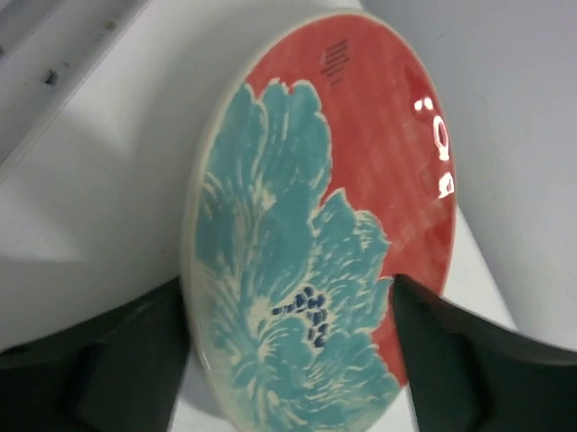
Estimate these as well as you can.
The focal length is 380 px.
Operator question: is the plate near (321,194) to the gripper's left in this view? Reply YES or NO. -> NO
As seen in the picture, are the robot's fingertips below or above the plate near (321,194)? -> The robot's fingertips appear below the plate near (321,194) in the picture.
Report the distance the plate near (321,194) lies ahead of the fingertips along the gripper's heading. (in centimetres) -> The plate near (321,194) lies ahead of the gripper tips, along the gripper axis, by 5.4 cm.
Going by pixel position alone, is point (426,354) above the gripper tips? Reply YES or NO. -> NO.
